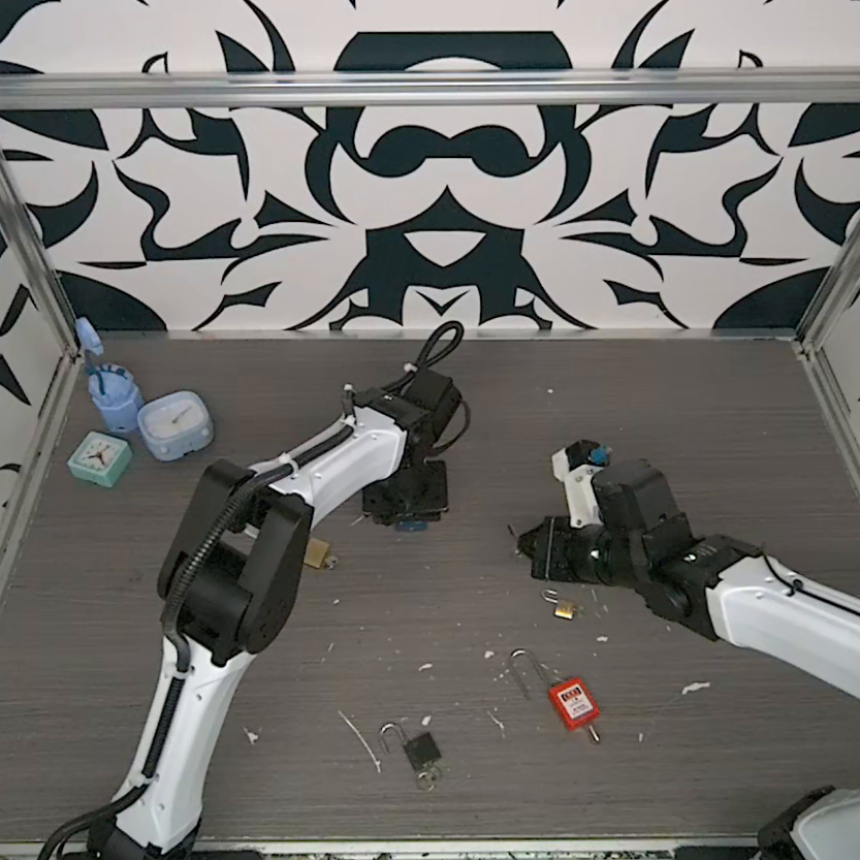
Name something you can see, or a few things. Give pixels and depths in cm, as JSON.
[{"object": "aluminium frame corner post", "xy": [55, 299], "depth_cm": 119.5}, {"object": "blue pen holder", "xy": [117, 396], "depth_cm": 106.5}, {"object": "red safety padlock", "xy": [571, 698], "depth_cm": 86.1}, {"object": "small black padlock", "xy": [422, 752], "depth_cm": 84.0}, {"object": "small brass padlock", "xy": [563, 608], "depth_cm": 94.0}, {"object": "green small clock", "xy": [97, 457], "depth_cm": 106.0}]
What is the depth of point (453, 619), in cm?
93.8
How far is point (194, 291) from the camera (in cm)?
122.8
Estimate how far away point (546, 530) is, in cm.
78.9
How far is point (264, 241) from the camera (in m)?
1.150
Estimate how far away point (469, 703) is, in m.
0.877
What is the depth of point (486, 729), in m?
0.861
